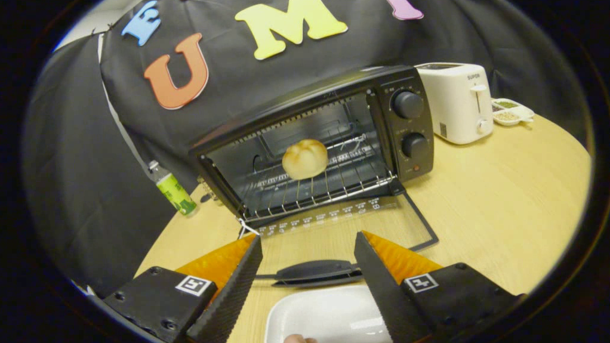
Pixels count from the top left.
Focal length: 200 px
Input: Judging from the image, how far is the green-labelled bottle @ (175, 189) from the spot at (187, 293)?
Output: ~18.2 inches
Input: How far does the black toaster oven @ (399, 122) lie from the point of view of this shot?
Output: ~7.4 inches
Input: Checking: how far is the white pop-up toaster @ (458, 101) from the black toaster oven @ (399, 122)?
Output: ~5.6 inches
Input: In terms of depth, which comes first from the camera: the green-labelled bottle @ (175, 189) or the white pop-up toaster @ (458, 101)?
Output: the white pop-up toaster
